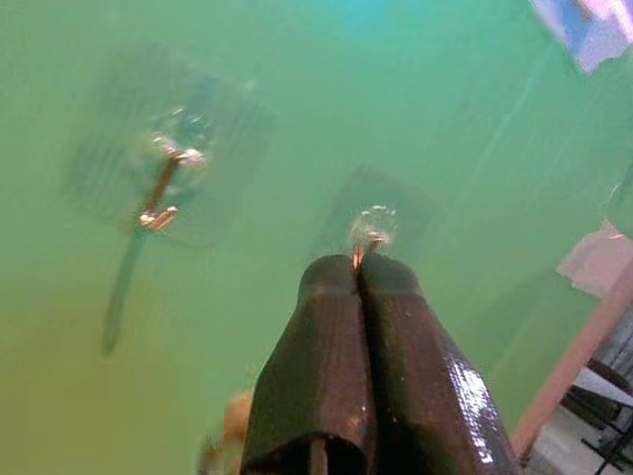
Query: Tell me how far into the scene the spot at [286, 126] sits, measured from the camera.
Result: Maybe 0.171 meters.
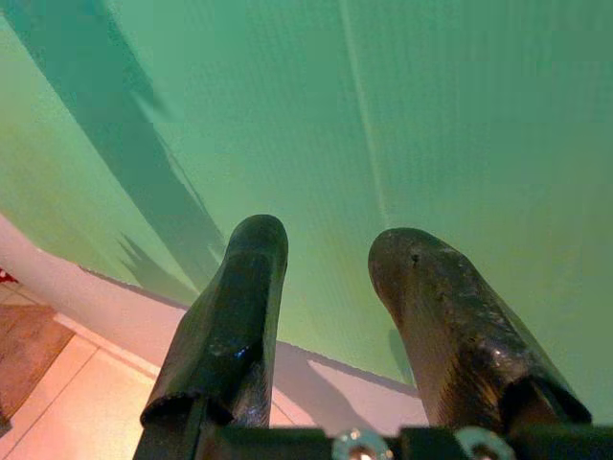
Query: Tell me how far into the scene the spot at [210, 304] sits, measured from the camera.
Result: Maybe 0.066 meters.
